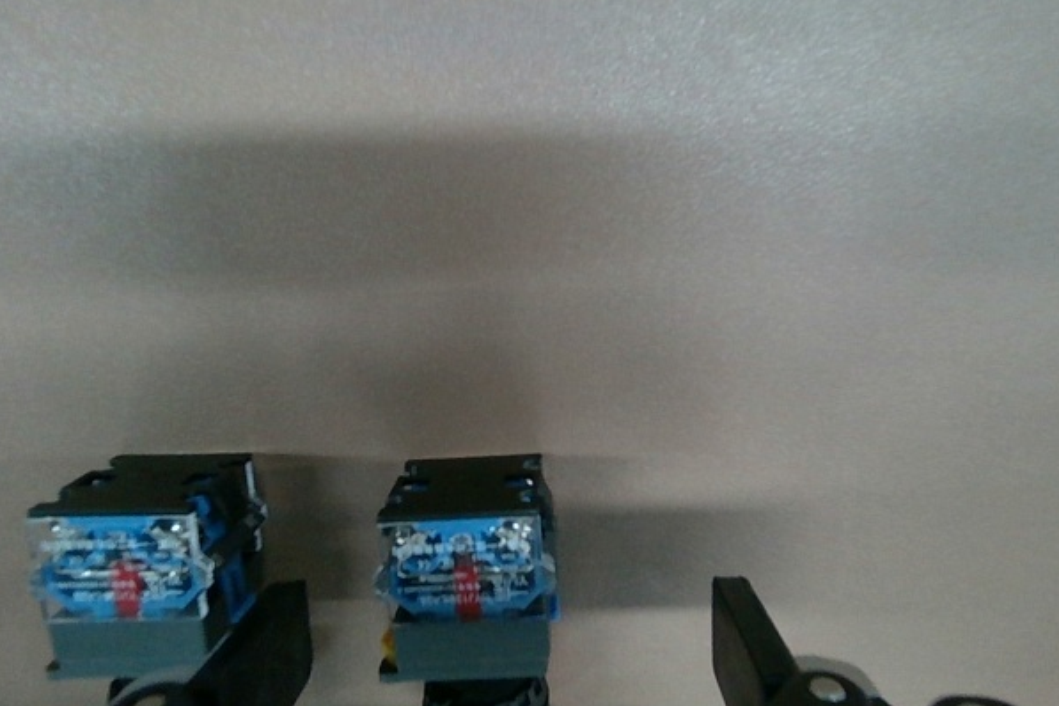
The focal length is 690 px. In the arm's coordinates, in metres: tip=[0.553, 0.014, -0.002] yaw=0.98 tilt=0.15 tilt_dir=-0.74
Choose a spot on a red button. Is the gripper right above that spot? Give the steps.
Red button: pixel (465, 570)
Going straight down, the gripper lands at: (510, 591)
Error right in the image ≈ -0.007 m
Error up in the image ≈ 0.018 m
Image right, in the arm's axes = (cos(yaw), sin(yaw)) = (cos(0.98), sin(0.98)) = (0.557, 0.830)
Image up, in the arm's axes = (-sin(yaw), cos(yaw)) = (-0.830, 0.557)
Move = error right × image right + error up × image up = -0.007 × (0.557, 0.830) + 0.018 × (-0.830, 0.557) = (-0.019, 0.004) m
New position = tip + move = (0.553, 0.014) + (-0.019, 0.004) = (0.534, 0.018) m
Length of the move = √((-0.019)² + 0.004²) = 0.019 m
Lined up (within 0.02 m)? 0.019 < 0.02, so yes
